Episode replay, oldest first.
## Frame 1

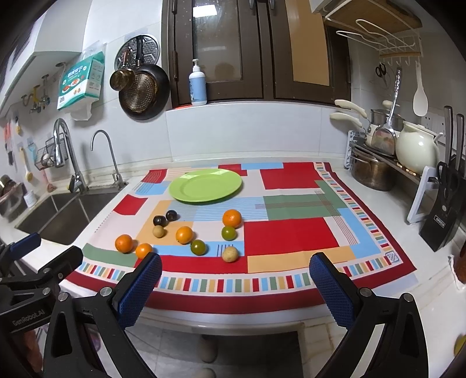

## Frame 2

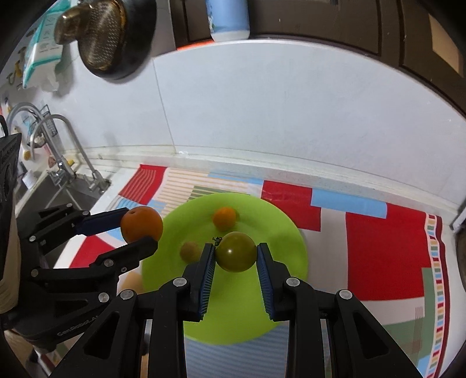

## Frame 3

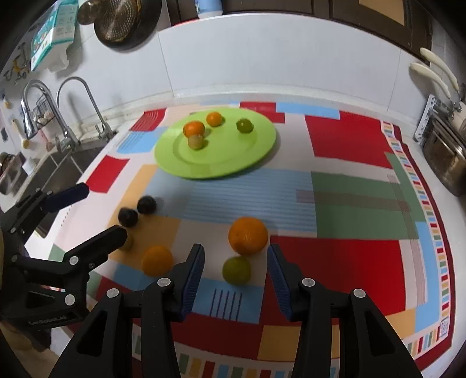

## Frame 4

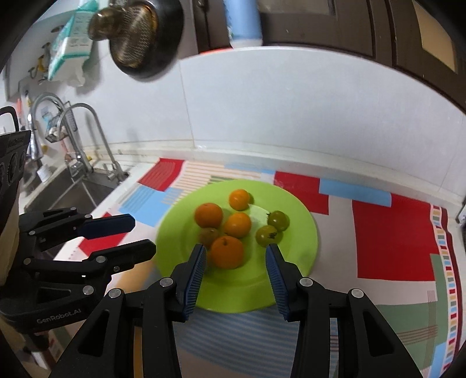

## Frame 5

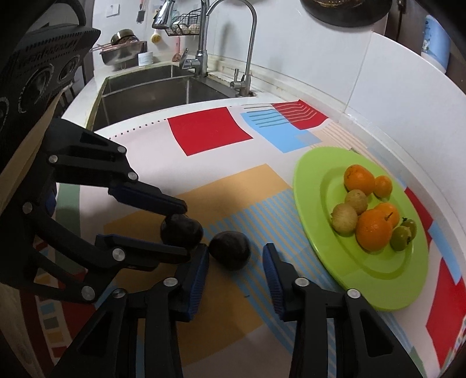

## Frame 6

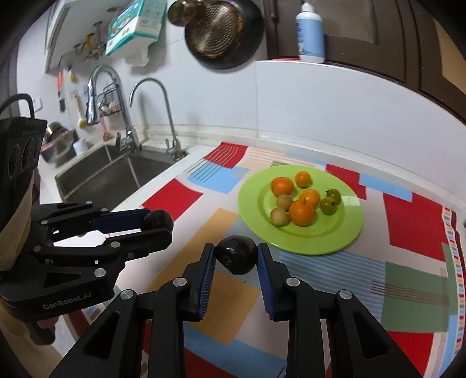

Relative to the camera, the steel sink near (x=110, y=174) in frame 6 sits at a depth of 0.582 metres.
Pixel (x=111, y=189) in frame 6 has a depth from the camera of 0.598 metres.
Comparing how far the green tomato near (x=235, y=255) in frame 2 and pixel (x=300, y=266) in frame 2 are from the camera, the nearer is the green tomato near (x=235, y=255) in frame 2.
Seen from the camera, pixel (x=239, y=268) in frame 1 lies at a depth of 0.282 metres.
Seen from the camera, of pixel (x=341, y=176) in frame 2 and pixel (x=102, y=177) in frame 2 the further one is pixel (x=102, y=177) in frame 2.
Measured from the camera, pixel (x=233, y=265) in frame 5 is 0.110 metres away.
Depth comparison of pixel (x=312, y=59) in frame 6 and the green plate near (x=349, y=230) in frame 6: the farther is pixel (x=312, y=59) in frame 6.
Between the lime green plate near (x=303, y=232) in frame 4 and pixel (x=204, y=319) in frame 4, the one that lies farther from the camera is the lime green plate near (x=303, y=232) in frame 4.
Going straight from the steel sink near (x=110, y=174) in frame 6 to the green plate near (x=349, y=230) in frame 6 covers 0.767 metres.
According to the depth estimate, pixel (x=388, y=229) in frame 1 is 0.315 metres from the camera.
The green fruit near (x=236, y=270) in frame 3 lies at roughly 0.157 metres from the camera.
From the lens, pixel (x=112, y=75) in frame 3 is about 0.350 metres away.
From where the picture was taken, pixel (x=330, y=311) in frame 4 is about 0.061 metres away.
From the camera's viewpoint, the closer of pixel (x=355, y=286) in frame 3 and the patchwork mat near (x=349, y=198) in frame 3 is pixel (x=355, y=286) in frame 3.
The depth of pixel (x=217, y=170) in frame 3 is 0.250 metres.
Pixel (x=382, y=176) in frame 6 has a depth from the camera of 0.312 metres.
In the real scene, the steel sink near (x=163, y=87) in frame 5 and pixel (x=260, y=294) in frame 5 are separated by 0.668 metres, point to point.
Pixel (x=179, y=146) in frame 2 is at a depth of 0.338 metres.
